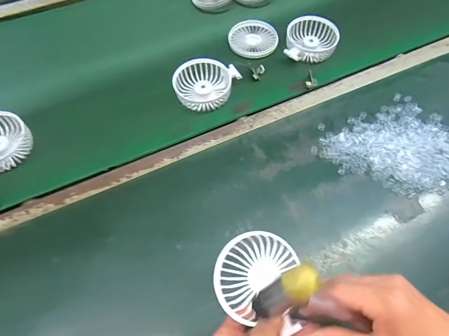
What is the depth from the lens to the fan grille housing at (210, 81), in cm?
48.7
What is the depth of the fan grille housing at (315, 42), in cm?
54.0
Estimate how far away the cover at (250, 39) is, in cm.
54.3
